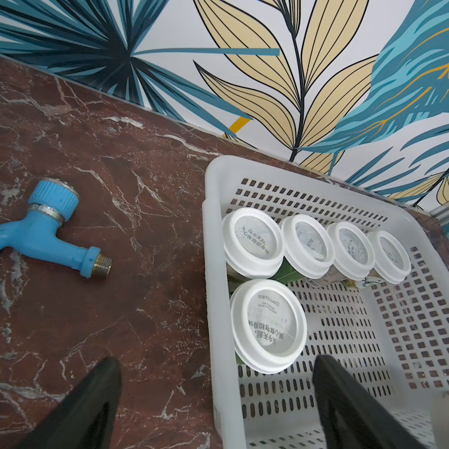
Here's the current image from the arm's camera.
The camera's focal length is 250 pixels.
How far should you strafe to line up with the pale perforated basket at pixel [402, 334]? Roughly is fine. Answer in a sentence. I'd say 10 in to the right.
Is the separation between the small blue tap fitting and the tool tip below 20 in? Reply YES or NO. YES
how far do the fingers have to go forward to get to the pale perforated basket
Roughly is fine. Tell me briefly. 7 in more.
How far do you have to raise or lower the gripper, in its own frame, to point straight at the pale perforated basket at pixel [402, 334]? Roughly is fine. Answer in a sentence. Shift 8 in down.
